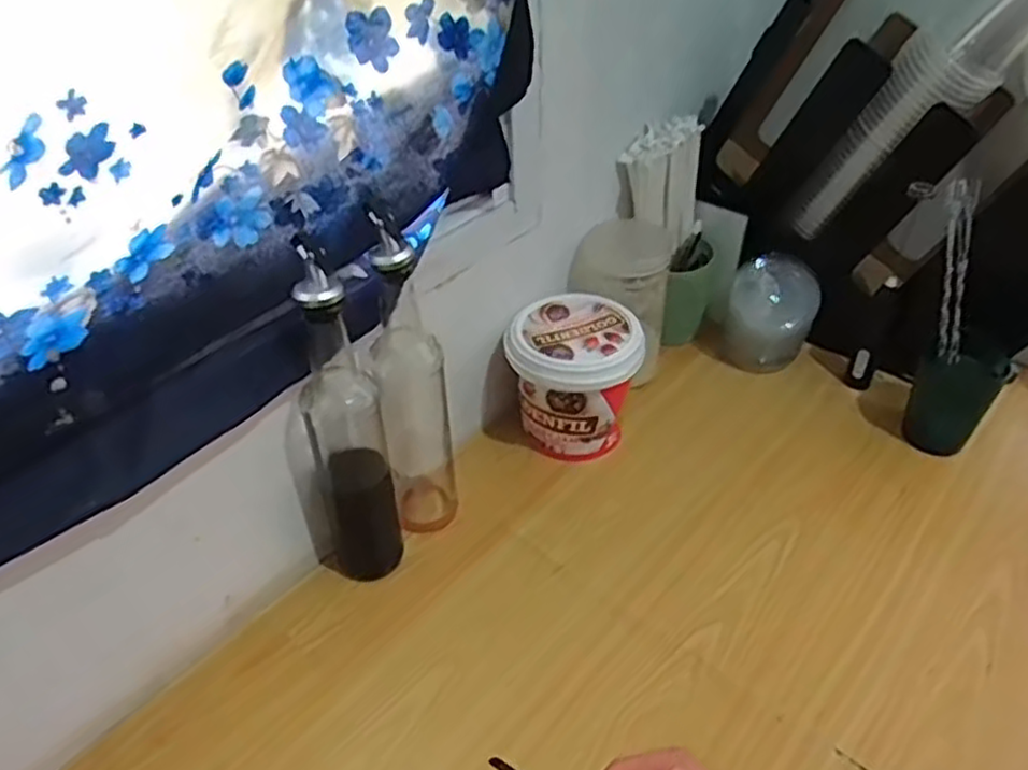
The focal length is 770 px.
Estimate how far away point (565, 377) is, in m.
0.712
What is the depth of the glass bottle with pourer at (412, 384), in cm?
64.6
